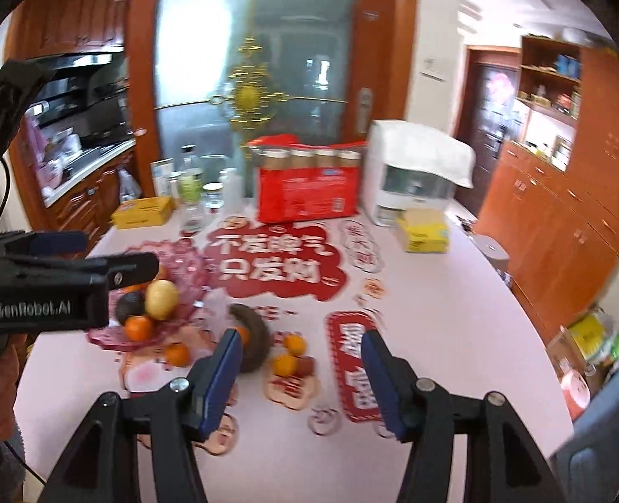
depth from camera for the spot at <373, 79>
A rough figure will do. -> 64 centimeters
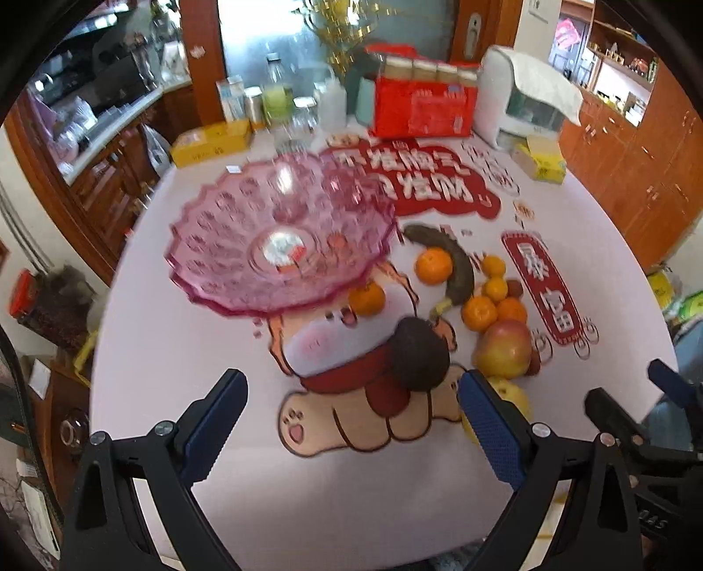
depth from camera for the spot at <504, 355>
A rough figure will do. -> 23 centimeters
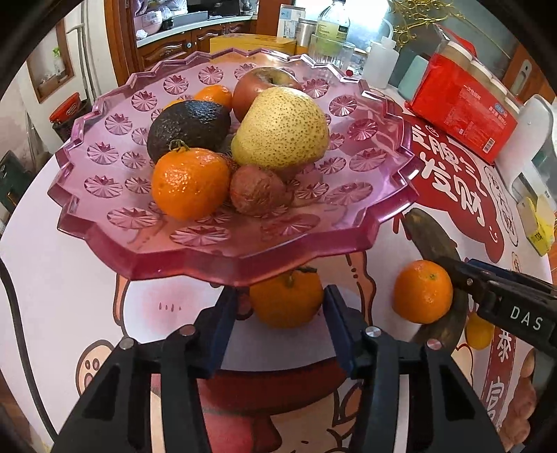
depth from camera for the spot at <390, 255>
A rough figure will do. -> 15 centimeters
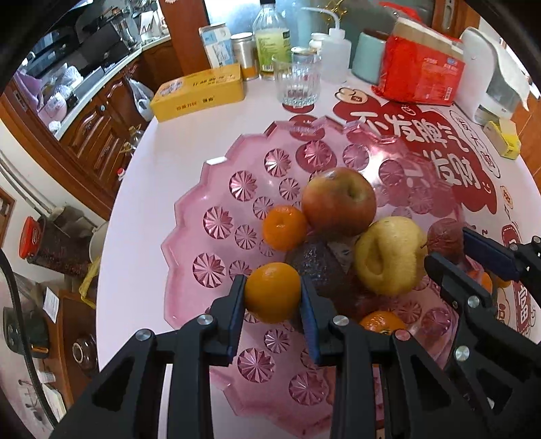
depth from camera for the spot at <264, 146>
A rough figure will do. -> 19 centimeters
